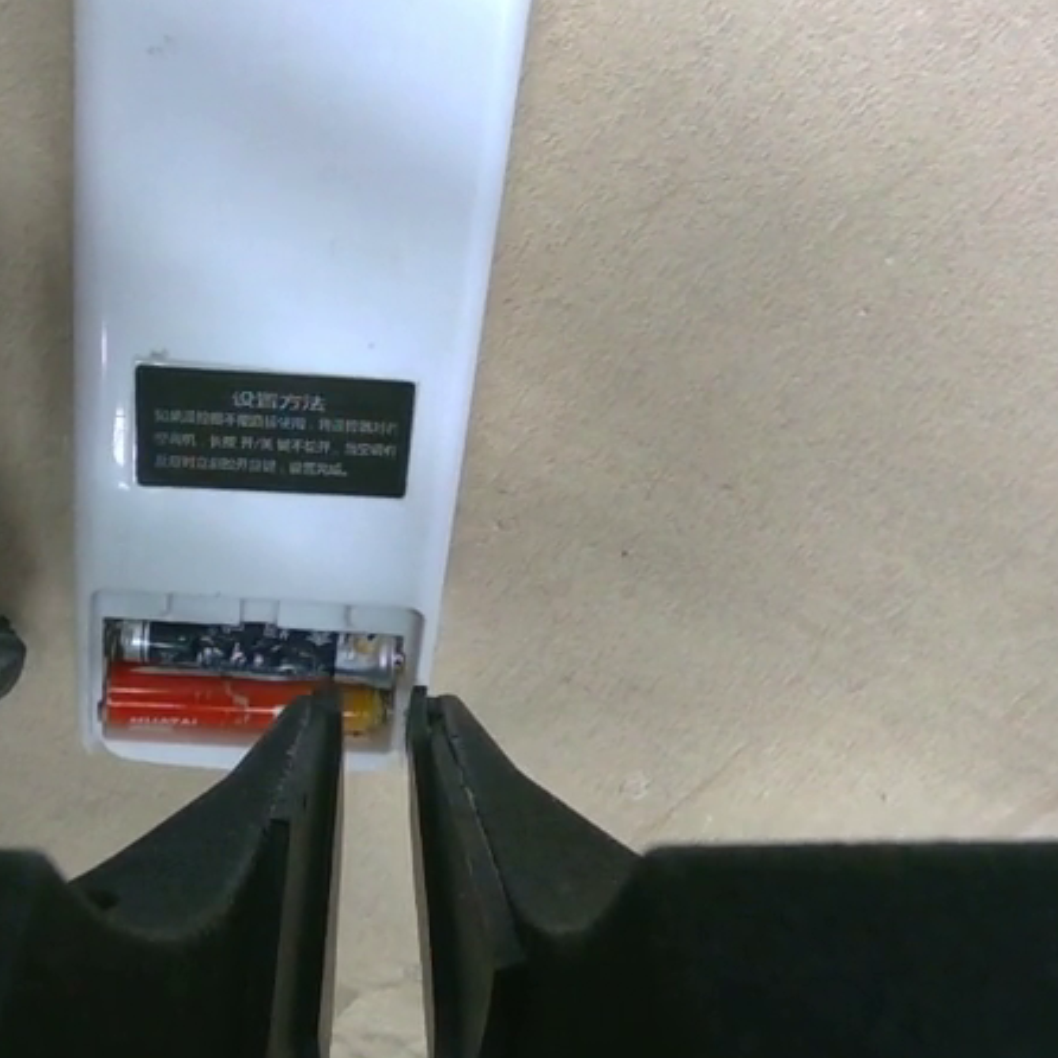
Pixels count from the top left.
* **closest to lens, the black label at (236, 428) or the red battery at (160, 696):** The black label.
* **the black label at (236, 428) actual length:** 0.04 m.
